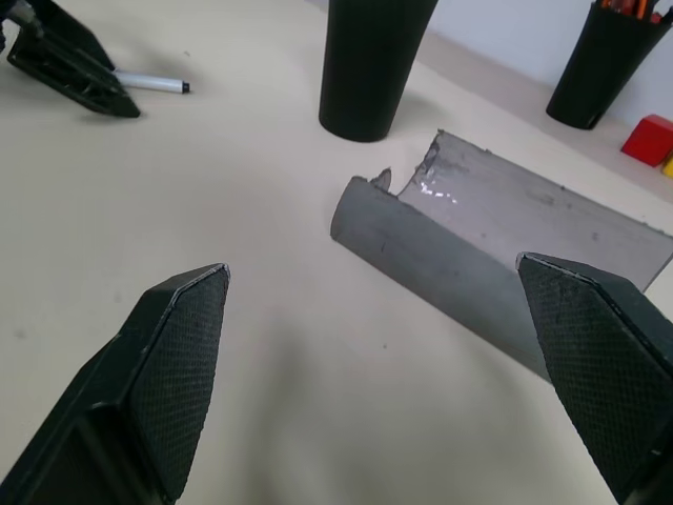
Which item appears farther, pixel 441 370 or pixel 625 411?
pixel 441 370

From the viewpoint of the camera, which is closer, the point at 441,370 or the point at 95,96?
the point at 441,370

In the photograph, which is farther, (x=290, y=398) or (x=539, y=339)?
(x=290, y=398)

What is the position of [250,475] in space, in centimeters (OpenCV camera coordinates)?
(-2.5, 6.8, 12.6)

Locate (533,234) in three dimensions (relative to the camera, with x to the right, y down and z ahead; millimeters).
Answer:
(122, -11, 251)

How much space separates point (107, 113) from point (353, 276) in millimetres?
194

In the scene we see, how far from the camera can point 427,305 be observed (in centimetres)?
20.2

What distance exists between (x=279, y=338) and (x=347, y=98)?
199 mm

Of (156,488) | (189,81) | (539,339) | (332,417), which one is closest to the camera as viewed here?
(156,488)

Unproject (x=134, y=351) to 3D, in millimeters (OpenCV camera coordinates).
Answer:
(-29, 15, 61)

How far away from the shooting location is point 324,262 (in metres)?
0.21

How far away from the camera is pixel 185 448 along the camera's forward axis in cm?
7.3

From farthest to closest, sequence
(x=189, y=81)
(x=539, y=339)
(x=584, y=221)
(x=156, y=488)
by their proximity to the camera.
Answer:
(x=189, y=81) > (x=584, y=221) > (x=539, y=339) > (x=156, y=488)

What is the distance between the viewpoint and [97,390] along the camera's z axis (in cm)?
5.6

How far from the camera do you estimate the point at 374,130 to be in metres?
0.32

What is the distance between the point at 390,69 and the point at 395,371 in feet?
0.69

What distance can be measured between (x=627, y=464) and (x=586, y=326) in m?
0.02

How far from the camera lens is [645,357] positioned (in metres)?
0.06

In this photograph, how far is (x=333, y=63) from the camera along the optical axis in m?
0.29

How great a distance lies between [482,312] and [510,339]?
1.7 cm

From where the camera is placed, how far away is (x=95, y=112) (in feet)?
0.87

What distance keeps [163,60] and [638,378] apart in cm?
40.0

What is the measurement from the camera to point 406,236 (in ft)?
0.65
